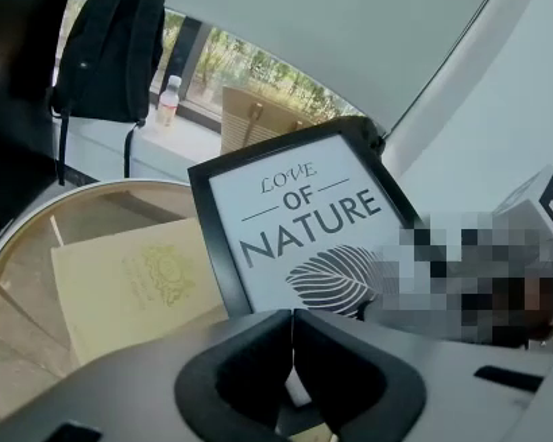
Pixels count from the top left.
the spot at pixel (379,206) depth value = 0.145 metres.
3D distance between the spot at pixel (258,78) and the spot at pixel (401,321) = 1.123 metres.
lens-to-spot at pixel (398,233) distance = 0.137 metres.
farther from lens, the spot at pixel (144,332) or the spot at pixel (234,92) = The spot at pixel (234,92).
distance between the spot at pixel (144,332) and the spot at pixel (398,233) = 0.272 metres.
